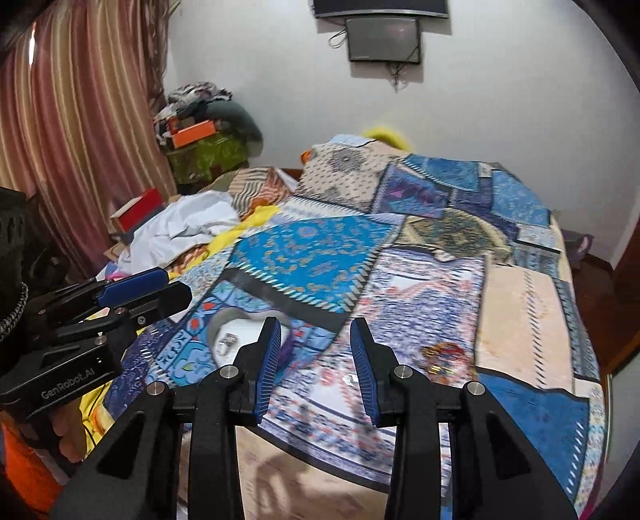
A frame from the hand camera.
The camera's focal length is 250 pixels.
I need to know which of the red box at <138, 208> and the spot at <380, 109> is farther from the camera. The spot at <380, 109>.
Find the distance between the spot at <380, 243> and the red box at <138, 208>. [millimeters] Approximately 1153 millimeters.
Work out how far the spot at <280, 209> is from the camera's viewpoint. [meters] Approximately 0.659 meters.
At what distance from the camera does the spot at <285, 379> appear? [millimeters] Approximately 215 millimeters.
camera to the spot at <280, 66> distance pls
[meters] Approximately 1.213 meters.
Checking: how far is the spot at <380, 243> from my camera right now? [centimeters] Approximately 41.7 centimeters.
